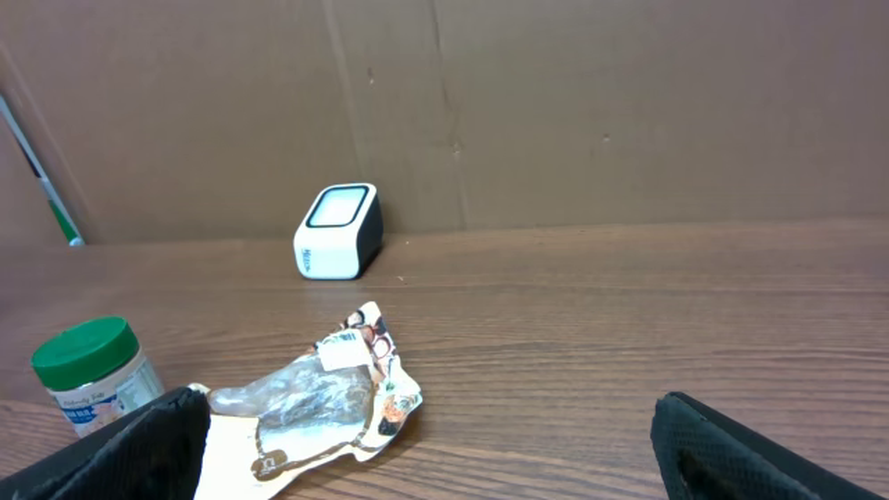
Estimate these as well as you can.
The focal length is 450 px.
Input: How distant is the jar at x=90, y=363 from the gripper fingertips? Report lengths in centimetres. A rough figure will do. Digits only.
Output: 36
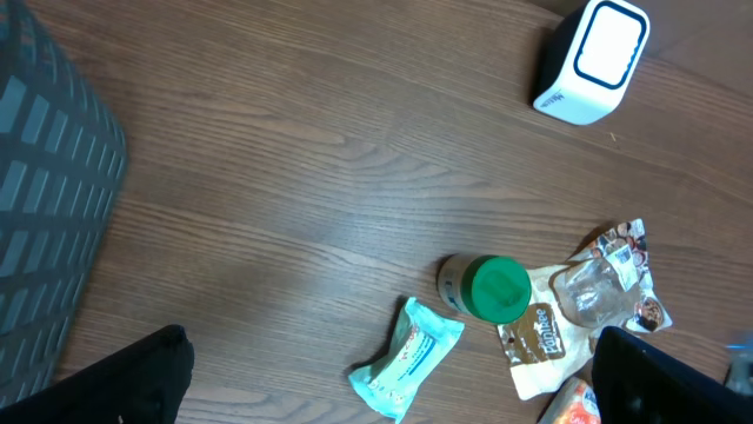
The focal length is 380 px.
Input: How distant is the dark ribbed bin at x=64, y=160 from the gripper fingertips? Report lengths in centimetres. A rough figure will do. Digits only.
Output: 27
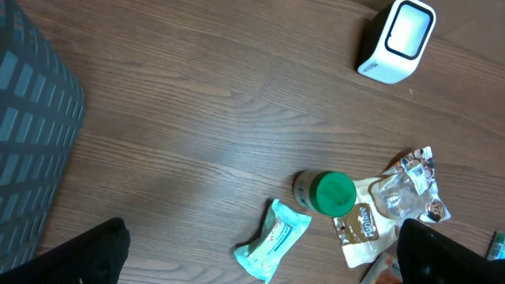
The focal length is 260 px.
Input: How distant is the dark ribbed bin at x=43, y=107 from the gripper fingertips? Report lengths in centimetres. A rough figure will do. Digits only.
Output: 27
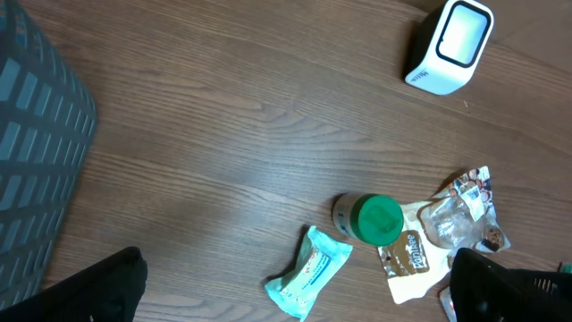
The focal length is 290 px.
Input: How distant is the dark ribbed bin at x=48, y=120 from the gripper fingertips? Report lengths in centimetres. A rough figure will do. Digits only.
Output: 27
